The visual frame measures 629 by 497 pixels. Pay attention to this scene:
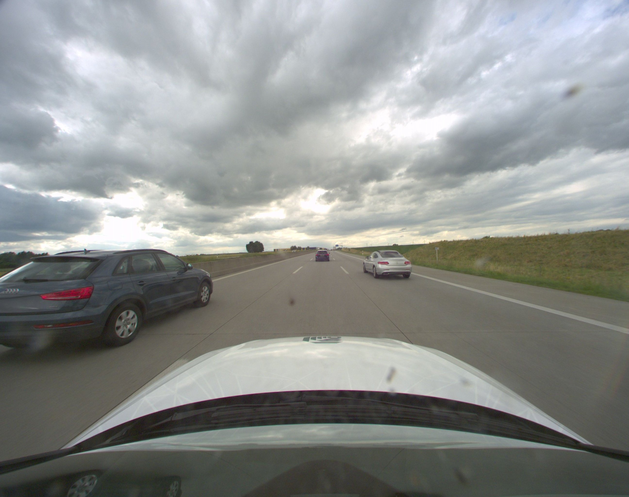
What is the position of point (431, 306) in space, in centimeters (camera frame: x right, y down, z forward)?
(289, 150, 603)

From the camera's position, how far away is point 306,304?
6.47 metres

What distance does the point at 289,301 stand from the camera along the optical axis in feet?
22.4

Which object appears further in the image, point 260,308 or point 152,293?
point 260,308

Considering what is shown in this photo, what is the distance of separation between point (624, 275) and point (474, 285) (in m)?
18.5

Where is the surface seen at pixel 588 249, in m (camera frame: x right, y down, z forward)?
(29.02, 0.22, 25.38)

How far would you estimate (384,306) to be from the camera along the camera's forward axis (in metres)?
6.15

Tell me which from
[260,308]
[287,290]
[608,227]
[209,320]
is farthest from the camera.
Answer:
[608,227]

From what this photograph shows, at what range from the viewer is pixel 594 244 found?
25662 millimetres

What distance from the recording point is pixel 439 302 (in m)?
6.42

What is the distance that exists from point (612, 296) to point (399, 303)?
6.20 metres

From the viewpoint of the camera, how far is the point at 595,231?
28.1m

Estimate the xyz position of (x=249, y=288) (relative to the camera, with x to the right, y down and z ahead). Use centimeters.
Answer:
(-277, 163, 937)

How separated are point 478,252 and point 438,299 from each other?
137 feet

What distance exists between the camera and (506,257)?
108 feet

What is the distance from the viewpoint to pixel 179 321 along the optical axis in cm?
504

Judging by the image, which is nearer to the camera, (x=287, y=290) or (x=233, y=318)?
(x=233, y=318)

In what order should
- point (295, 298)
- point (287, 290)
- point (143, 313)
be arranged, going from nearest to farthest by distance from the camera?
point (143, 313) < point (295, 298) < point (287, 290)

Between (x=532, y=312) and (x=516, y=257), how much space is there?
1346 inches

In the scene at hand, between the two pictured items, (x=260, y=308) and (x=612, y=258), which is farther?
(x=612, y=258)

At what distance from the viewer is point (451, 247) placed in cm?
5213

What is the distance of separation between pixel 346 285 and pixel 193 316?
589 centimetres

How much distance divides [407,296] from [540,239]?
1542 inches
